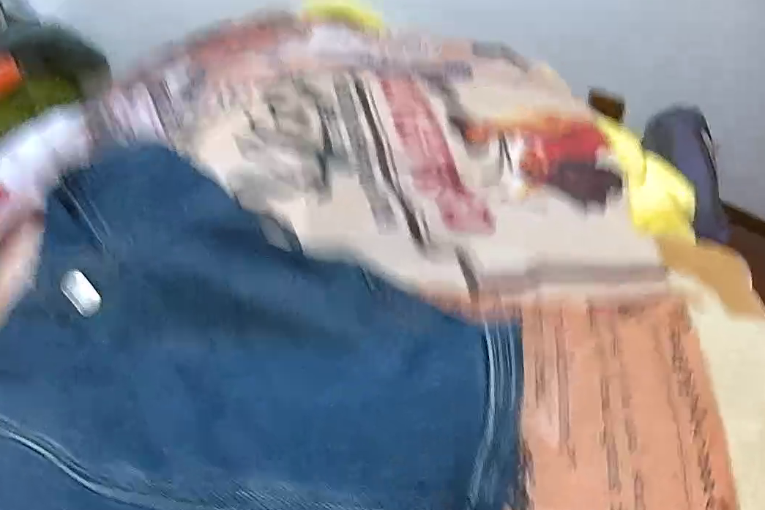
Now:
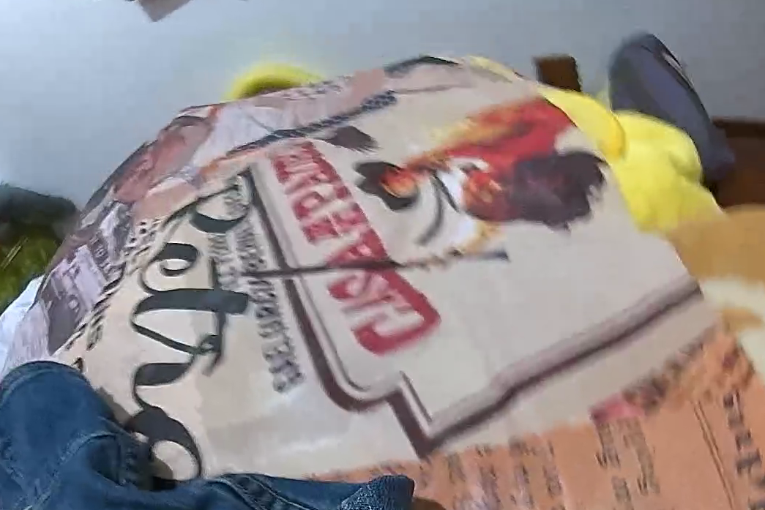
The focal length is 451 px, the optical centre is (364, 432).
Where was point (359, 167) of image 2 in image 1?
[445, 109]
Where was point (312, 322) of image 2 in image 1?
[402, 195]
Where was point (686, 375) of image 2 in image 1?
[649, 310]
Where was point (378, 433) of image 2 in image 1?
[444, 275]
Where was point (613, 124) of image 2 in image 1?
[640, 160]
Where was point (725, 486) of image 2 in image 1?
[664, 374]
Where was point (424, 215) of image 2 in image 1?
[488, 162]
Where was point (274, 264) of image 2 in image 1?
[373, 149]
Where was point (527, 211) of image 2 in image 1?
[562, 189]
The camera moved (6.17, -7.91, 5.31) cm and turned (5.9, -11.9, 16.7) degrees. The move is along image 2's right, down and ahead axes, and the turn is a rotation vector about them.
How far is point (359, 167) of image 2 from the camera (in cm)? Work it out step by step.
Match in image 1: (445, 109)
Lens distortion: too large to triangulate
Depth by eye ≈ 27.0 cm
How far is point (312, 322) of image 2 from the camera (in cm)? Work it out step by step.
Match in image 1: (402, 195)
Lens distortion: too large to triangulate
Depth by eye ≈ 21.2 cm
